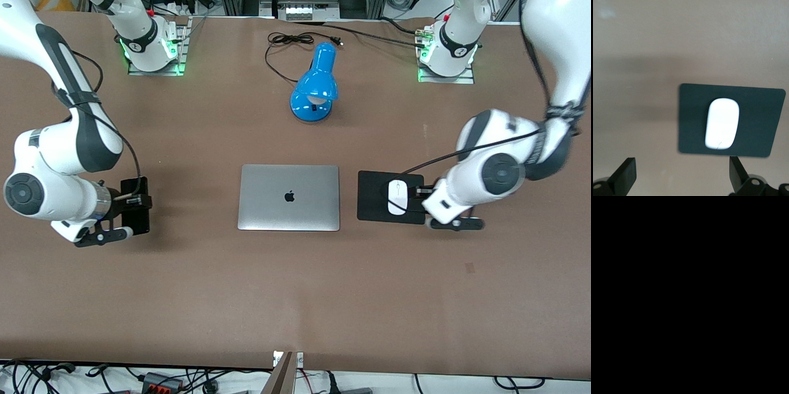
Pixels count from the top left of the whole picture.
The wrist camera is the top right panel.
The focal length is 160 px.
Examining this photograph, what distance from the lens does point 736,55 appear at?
0.278 meters

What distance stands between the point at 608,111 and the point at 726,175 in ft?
0.983

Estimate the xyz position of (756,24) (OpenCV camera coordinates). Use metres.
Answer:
(0.108, -0.122, 0.260)

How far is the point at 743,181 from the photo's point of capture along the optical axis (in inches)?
4.39

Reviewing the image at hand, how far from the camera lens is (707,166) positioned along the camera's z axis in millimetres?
364

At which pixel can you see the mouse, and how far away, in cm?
(722, 123), 31.0 cm

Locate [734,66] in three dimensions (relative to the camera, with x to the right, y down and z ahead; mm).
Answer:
(78, -57, 285)

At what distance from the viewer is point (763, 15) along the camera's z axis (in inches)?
10.04

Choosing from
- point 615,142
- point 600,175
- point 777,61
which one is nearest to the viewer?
point 777,61

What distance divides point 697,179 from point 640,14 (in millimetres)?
367

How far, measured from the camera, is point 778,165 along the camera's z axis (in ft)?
1.172

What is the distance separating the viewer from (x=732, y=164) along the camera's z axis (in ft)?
0.441

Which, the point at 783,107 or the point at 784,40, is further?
the point at 783,107

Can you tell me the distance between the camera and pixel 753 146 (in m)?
0.341

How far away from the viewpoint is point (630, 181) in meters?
0.137

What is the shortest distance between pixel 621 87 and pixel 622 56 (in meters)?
0.058

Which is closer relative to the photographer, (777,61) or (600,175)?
(777,61)

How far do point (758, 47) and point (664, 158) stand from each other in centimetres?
29.9
